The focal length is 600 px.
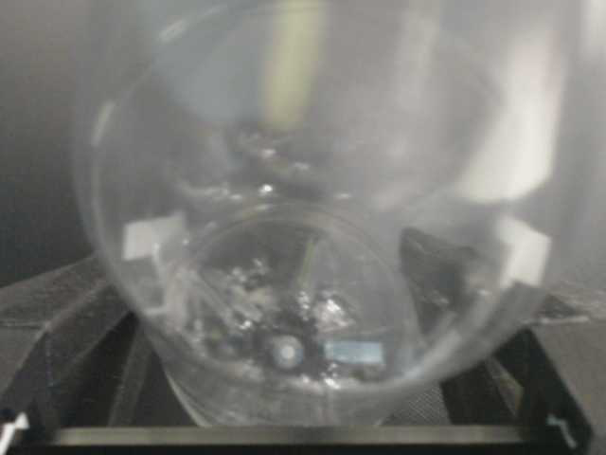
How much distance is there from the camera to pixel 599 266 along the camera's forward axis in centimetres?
23.8

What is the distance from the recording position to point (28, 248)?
0.199 m

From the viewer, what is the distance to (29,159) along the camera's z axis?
0.217 metres

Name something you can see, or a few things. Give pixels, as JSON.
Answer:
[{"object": "bottle", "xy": [294, 238]}]

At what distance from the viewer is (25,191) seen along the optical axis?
0.689 ft
